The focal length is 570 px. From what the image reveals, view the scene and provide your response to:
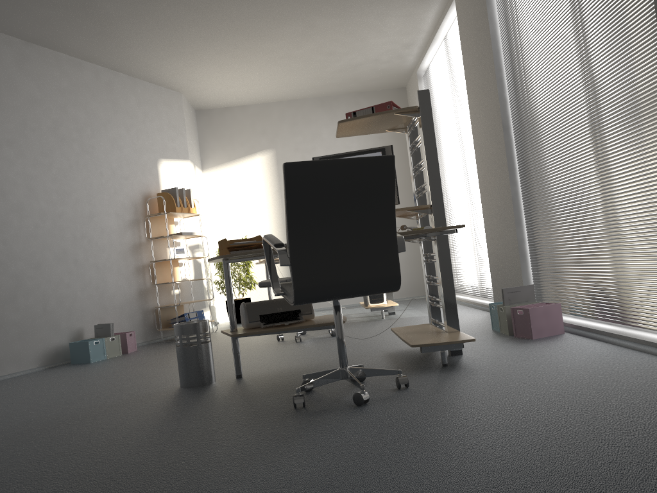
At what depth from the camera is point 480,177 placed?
16.8ft

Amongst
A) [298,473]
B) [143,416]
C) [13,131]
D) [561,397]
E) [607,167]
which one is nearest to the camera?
[298,473]

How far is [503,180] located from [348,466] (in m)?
3.36

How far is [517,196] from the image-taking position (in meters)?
4.41

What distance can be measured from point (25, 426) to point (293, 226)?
5.58ft

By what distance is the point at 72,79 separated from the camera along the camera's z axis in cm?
568

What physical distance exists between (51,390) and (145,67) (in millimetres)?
3798

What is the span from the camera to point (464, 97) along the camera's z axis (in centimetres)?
559

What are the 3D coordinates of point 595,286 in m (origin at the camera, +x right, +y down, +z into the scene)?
(1.59, 0.24, 3.39)

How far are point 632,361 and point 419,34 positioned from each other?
181 inches

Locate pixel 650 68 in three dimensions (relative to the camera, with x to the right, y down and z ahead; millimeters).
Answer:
(1483, -821, 2623)

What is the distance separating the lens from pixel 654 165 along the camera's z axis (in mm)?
2675

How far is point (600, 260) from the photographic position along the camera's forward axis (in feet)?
10.8

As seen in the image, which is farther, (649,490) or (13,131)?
(13,131)

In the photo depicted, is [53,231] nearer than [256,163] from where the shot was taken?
Yes

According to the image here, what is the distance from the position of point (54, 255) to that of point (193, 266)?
197cm

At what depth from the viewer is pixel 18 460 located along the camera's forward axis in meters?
2.20

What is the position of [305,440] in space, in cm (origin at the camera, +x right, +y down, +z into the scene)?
(-8, 69, 202)

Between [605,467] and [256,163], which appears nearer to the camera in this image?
[605,467]

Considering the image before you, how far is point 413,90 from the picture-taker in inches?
299

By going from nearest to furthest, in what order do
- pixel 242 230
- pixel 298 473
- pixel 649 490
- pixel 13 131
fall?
pixel 649 490 → pixel 298 473 → pixel 13 131 → pixel 242 230

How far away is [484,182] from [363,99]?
3489 mm

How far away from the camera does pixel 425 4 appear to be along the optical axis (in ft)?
18.0
